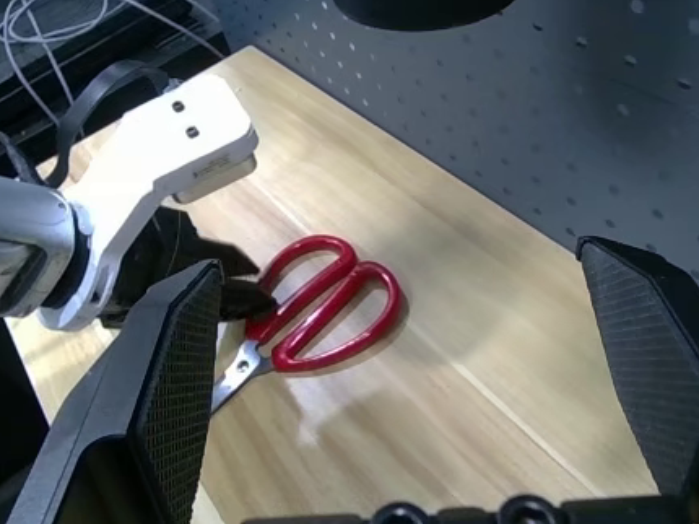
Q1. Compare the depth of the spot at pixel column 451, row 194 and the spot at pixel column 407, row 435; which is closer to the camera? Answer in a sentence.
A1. When the spot at pixel column 451, row 194 and the spot at pixel column 407, row 435 are compared by distance to the camera, the closer is the spot at pixel column 407, row 435.

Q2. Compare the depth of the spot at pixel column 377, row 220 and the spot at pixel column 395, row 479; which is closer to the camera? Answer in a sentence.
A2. When the spot at pixel column 377, row 220 and the spot at pixel column 395, row 479 are compared by distance to the camera, the closer is the spot at pixel column 395, row 479.

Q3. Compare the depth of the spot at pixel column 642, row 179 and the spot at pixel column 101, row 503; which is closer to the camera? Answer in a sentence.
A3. When the spot at pixel column 642, row 179 and the spot at pixel column 101, row 503 are compared by distance to the camera, the closer is the spot at pixel column 101, row 503.

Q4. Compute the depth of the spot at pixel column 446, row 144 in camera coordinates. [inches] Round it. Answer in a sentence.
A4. Measured from the camera, the spot at pixel column 446, row 144 is 16 in away.

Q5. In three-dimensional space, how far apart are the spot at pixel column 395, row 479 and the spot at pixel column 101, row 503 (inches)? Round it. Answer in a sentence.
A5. distance from the spot at pixel column 395, row 479 to the spot at pixel column 101, row 503 is roughly 10 in

